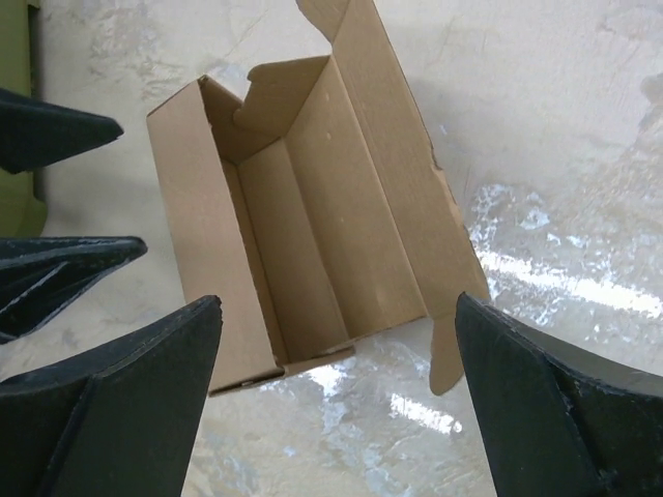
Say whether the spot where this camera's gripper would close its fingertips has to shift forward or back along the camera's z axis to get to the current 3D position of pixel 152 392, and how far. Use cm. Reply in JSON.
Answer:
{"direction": "back", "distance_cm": 5.5}

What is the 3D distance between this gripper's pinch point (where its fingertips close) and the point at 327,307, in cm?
14.8

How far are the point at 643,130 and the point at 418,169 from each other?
0.16m

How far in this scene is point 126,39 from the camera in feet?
1.33

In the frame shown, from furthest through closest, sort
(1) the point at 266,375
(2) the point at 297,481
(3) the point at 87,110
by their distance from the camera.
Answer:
1. (3) the point at 87,110
2. (2) the point at 297,481
3. (1) the point at 266,375

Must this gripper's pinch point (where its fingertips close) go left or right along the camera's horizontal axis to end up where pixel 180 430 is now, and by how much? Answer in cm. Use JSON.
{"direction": "left", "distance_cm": 4.2}

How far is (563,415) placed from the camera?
77mm

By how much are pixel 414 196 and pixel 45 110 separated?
0.701 ft

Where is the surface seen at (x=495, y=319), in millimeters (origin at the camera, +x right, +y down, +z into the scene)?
(44, 18, 114)

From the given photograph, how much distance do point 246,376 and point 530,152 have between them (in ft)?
0.73

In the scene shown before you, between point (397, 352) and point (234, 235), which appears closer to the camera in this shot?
point (234, 235)

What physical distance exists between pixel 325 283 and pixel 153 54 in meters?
0.29

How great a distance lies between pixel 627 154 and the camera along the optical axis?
0.25 m

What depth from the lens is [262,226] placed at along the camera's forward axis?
0.32m

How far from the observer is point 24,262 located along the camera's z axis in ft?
0.61

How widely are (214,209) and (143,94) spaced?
23.8cm

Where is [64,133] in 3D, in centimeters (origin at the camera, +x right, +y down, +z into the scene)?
(-16.7, -7.4, 24.4)

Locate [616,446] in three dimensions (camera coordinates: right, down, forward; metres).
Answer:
(0.043, 0.030, 0.062)

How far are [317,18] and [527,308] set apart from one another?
21.6 centimetres

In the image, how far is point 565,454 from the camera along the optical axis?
0.08m

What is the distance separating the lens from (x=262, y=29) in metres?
0.35

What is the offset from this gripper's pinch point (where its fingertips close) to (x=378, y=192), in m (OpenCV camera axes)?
(0.023, -0.053, 0.079)

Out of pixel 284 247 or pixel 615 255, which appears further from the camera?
pixel 284 247

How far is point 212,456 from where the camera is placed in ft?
1.02

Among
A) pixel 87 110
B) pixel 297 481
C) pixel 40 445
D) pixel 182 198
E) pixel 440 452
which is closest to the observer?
pixel 40 445

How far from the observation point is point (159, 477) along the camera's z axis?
0.10 meters

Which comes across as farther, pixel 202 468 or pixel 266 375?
pixel 202 468
